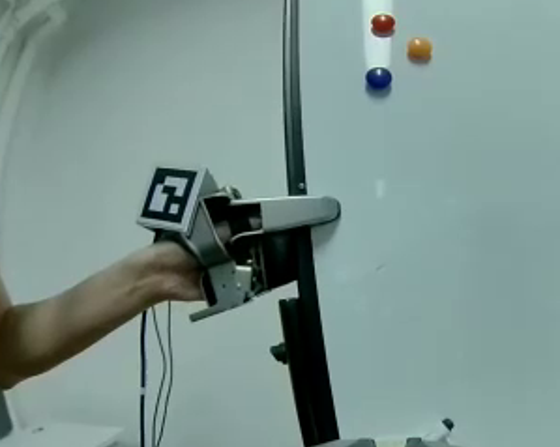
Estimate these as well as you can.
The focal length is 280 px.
depth to the point at [328, 122]: 31.4 cm
d(the point at [388, 262], the point at [534, 419]): 26.3 cm
camera depth of the point at [272, 109]: 110.4 cm
